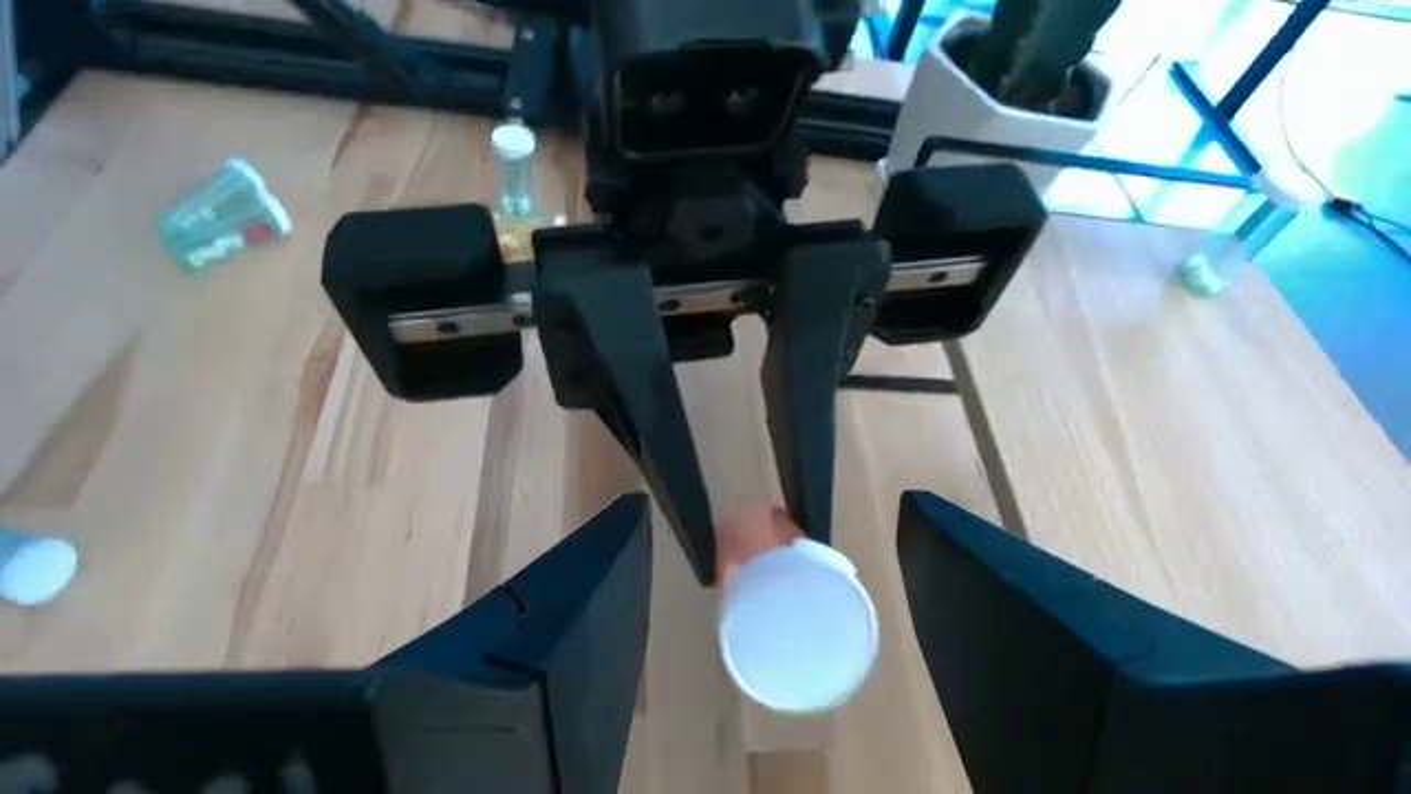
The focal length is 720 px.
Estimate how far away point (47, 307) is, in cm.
39.3
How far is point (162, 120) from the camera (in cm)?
49.7
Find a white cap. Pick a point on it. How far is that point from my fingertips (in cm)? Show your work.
Where the fingertips would meet: at (789, 520), depth ≈ 10.9 cm
White cap: at (36, 572), depth ≈ 30.2 cm
Ahead = object depth - fingertip depth = 30.2 - 10.9 = 19.3 cm
Right of the fingertips ≈ -30.3 cm
Down from the fingertips ≈ 5.6 cm
Straight-line distance = √(ahead² + right² + down²) = √(19.3² + (-30.3)² + 5.6²) = 36.4 cm
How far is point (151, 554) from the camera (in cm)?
32.7
